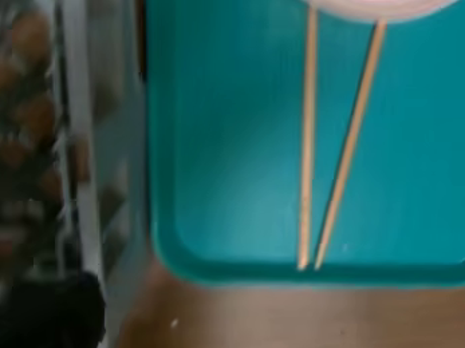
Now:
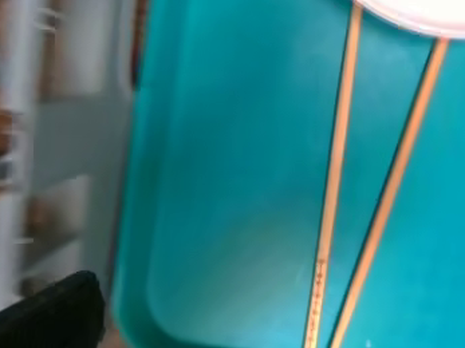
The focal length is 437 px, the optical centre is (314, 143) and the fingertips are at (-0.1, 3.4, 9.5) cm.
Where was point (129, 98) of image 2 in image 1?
[141, 91]
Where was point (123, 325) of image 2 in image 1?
[162, 253]
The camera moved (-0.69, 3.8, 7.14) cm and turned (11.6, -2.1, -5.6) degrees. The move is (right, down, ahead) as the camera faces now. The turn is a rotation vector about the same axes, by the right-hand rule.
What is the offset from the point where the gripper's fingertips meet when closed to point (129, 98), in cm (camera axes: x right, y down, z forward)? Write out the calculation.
Match in image 1: (141, 91)
Lens distortion: small
With the camera's turn undone = (141, 91) rotated by (-11.6, 2.1, 5.6) degrees = (162, 164)
Shift in y = 164 - 98 = 66 px
Pixels from centre = 164 - 143 = 21 px
Depth = (focal length · move down - pixels from centre · move ahead) / shift = (437 · 3.8 - 21 · 7.14) / 66 = (1660.6 - 149.94) / 66 = 1510.66 / 66 = 22.9 cm
Right of the camera = (x - centre x) · depth / focal length = (129 - 314) · 22.9 / 437 = -9.7 cm
Down from the camera = (y - centre y) · depth / focal length = (98 - 143) · 22.9 / 437 = -2.4 cm
From the fingertips = (right, down, depth) - fingertips = (-9.7, -2.4, 22.9) - (-0.1, 3.4, 9.5) = (-9.6, -5.8, 13.4) cm
Would closing now pinch that exact spot? no
